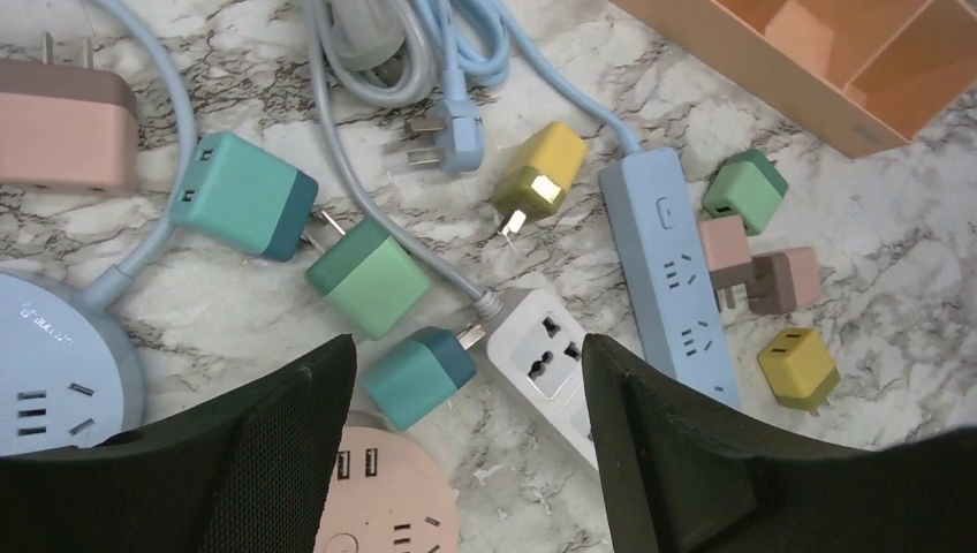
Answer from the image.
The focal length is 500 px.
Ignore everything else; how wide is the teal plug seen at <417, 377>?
32 mm
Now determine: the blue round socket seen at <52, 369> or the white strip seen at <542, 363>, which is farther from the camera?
The white strip
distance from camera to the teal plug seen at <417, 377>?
221 mm
